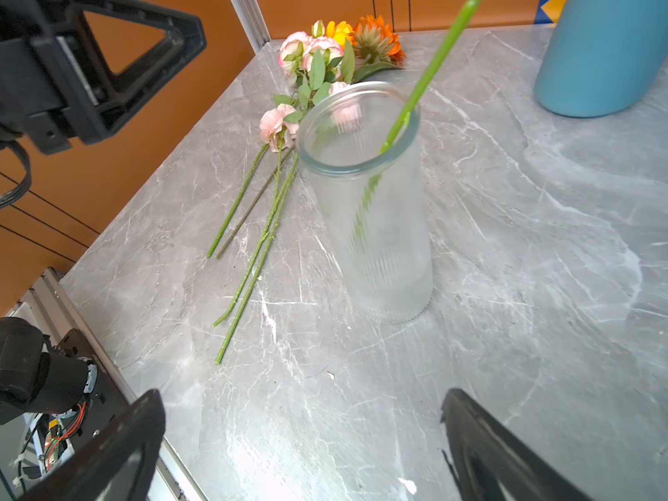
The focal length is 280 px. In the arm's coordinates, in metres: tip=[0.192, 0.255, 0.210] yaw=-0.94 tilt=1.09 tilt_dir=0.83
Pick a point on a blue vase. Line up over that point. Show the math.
Blue vase: pixel (612, 40)
Going straight down, the gripper lands at: (382, 426)
Error right in the image ≈ 0.268 m
Error up in the image ≈ 0.276 m
Image right, in the arm's axes = (cos(yaw), sin(yaw)) = (cos(-0.94), sin(-0.94)) = (0.590, -0.808)
Image up, in the arm's axes = (-sin(yaw), cos(yaw)) = (0.808, 0.590)
Move = error right * image right + error up * image up = 0.268 * (0.590, -0.808) + 0.276 * (0.808, 0.590) = (0.381, -0.054) m
Goal = tip + move = (0.192, 0.255) + (0.381, -0.054) = (0.573, 0.201) m
Distance to move = sqrt(0.381^2 + (-0.054)^2) = 0.385 m
Lined up before moving (within 0.02 m)? 0.385 >= 0.02, so no
